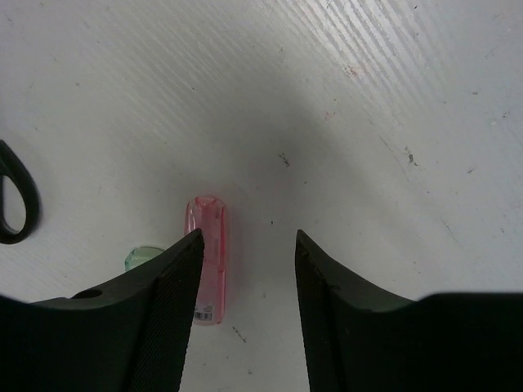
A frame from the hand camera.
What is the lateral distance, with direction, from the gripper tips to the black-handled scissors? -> Left 12.9 cm.
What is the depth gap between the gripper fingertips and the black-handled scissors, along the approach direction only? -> 3.9 cm.
